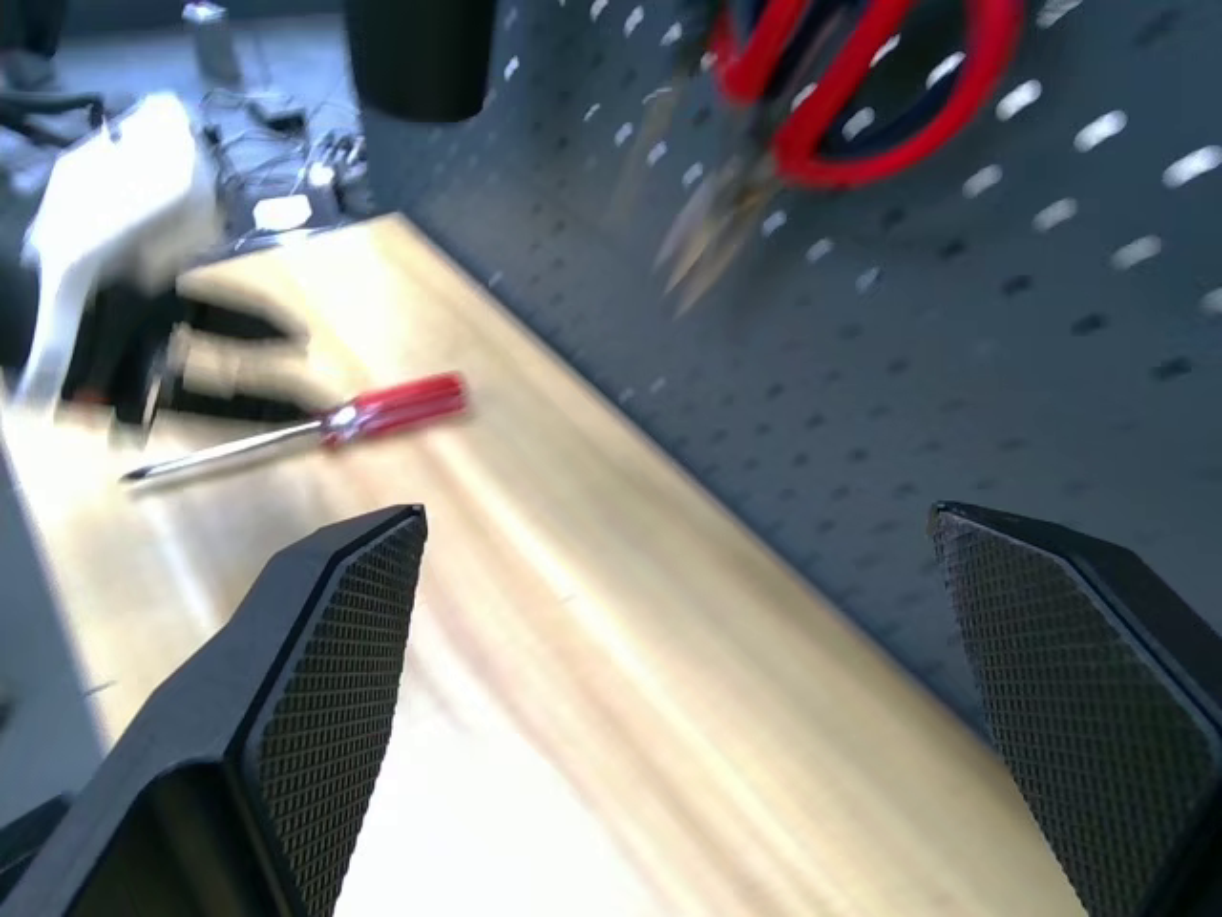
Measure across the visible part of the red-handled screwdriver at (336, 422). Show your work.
Physical size ≈ 19.8 cm
Endpoints: (120, 477), (465, 391)
Size in pixels = √((465 - 120)² + (477 - 391)²) = 356 px
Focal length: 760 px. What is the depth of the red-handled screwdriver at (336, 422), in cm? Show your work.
Distance from the camera = focal length · physical size / size in pixels = 760 · 19.8 / 356 = 42.3 cm
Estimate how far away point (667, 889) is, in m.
0.30
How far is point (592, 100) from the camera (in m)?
0.37
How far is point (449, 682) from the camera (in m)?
0.35
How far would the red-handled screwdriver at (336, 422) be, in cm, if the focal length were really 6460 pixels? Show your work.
Distance from the camera = focal length · physical size / size in pixels = 6460 · 19.8 / 356 = 359.3 cm
